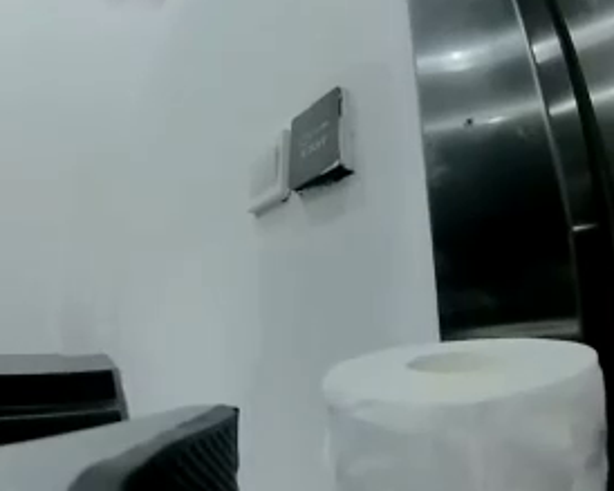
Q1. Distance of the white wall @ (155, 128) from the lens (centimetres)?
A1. 101.4 centimetres.

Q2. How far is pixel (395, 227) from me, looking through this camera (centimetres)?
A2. Somewhere near 26.2 centimetres.

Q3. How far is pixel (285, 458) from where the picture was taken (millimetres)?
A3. Roughly 363 millimetres from the viewpoint.

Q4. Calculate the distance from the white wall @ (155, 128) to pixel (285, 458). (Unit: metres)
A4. My estimate is 0.971 metres.

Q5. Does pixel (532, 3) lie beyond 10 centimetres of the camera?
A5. Yes.

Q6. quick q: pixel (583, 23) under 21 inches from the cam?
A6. Yes.

